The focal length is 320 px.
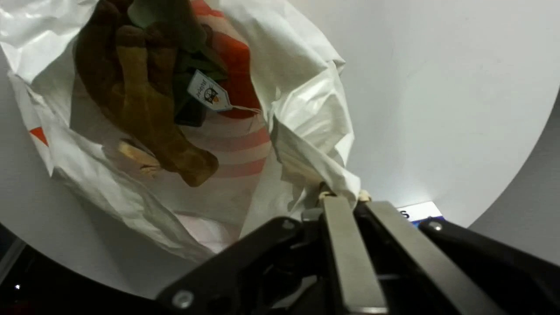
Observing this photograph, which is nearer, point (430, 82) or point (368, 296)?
point (368, 296)

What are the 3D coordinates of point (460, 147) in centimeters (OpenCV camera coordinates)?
(29.3, -2.0, 52.4)

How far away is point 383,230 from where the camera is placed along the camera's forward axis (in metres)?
0.120

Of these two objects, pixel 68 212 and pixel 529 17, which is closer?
pixel 529 17

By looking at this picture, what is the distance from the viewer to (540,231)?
2.600 feet

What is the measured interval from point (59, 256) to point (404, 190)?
0.678 metres

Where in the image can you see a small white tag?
(210, 91)

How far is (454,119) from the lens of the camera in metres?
0.487

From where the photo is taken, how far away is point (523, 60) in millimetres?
432

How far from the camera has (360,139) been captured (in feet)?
1.631

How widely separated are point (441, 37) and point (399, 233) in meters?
0.378

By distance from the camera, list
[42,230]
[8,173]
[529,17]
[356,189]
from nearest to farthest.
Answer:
[356,189] < [529,17] < [8,173] < [42,230]

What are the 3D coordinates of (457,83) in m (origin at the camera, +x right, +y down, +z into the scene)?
(0.245, -0.106, 0.447)

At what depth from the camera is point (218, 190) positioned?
1.647ft

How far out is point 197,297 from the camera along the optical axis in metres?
0.082

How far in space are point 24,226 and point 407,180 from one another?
2.254 ft

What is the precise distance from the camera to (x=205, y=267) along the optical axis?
9.4cm
